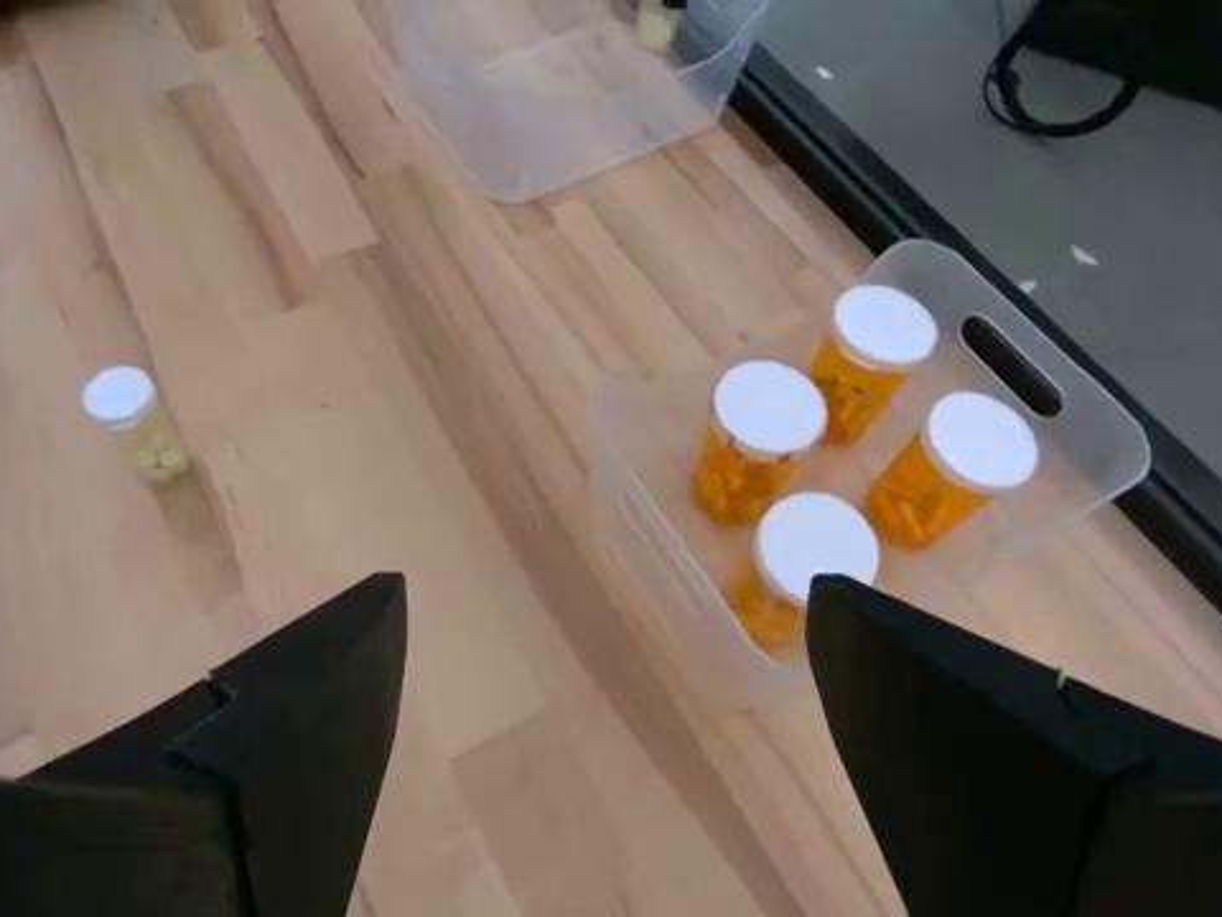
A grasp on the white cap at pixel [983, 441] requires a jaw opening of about 0.04 m.
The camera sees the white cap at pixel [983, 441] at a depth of 0.33 m.
